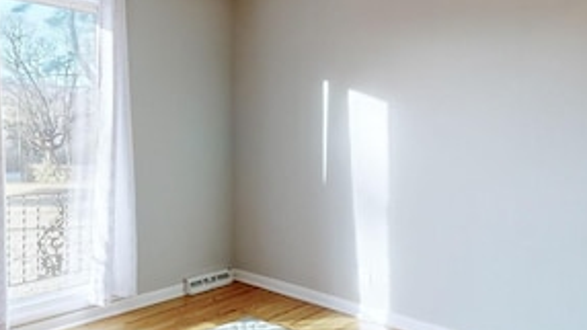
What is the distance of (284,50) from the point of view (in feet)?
13.7

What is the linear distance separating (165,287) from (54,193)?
1.16m

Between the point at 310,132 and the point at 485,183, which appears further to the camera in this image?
the point at 310,132

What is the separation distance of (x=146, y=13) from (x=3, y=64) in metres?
1.16

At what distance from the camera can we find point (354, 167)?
3824 mm

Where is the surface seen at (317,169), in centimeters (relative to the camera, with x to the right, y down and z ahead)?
(14, 2, 404)

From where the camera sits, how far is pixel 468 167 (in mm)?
3315

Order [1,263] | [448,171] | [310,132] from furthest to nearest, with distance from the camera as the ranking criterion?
[310,132] → [448,171] → [1,263]

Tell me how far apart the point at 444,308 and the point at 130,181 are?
2.12 metres

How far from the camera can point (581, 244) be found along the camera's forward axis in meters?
2.99

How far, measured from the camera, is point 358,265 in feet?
12.6

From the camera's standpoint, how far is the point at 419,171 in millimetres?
3500

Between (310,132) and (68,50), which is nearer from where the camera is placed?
(68,50)

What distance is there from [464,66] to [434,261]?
1.18 meters

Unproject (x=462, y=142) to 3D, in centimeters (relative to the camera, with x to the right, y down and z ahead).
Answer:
(94, -14, 332)

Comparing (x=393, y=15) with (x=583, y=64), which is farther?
(x=393, y=15)

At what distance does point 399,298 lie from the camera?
144 inches

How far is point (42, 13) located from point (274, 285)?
105 inches

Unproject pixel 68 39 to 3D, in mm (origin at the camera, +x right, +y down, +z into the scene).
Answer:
(-1475, -821, 3264)

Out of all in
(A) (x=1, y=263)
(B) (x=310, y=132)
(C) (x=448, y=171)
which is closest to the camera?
(A) (x=1, y=263)

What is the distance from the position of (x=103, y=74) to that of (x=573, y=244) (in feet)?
9.43

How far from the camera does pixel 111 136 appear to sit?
11.2ft

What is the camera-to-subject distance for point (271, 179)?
4317 millimetres
